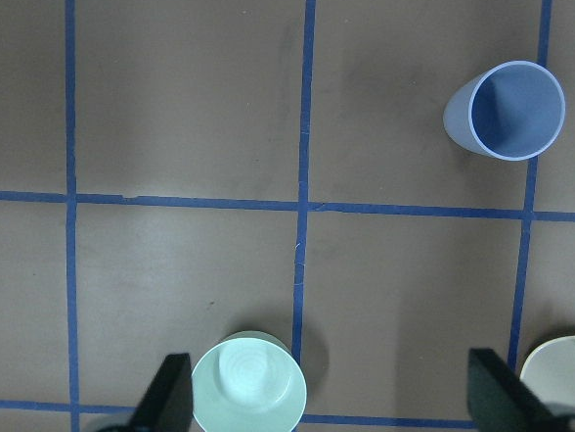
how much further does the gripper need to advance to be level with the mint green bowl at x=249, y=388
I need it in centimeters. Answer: 32.3 centimeters from the fingertips.
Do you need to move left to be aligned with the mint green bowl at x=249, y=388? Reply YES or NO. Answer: YES.
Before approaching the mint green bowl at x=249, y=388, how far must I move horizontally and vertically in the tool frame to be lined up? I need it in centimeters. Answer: You'd move 6.1 centimeters to the left and 19.0 centimeters down.
